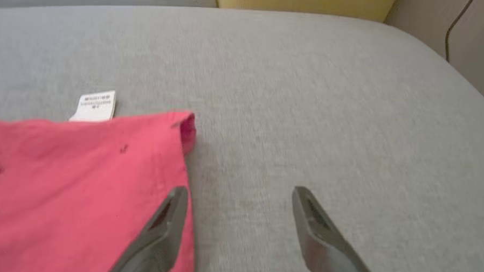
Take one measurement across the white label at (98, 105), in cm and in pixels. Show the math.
Real size ≈ 2.7 cm
Opposite edges: (77, 105), (115, 105)
Apparent size = 115 - 77 = 38 px
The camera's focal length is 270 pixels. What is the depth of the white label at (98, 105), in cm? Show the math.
Depth = focal length · real size / apparent size = 270 · 2.7 / 38 = 19.2 cm
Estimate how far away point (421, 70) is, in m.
0.282
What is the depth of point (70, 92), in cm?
19.6
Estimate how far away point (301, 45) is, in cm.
28.0
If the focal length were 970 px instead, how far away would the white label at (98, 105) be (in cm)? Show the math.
Depth = focal length · real size / apparent size = 970 · 2.7 / 38 = 68.9 cm
